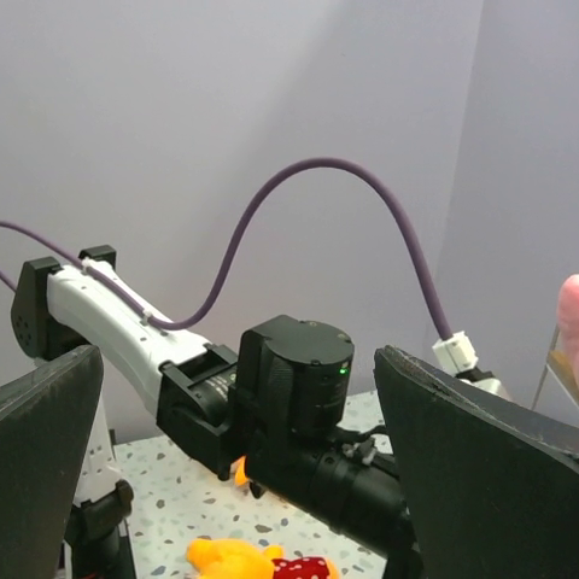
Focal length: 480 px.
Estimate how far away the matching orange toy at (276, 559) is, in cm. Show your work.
Physical span ≈ 17.5 cm
Edge pixels: (188, 559), (325, 559)
Span in pixels = 325 − 188 = 137 px
Depth = focal length × physical span ÷ span in pixels = 480 × 17.5 ÷ 137 = 61.3 cm
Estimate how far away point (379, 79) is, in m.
0.840
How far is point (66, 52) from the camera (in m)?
0.666
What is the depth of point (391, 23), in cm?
81.0
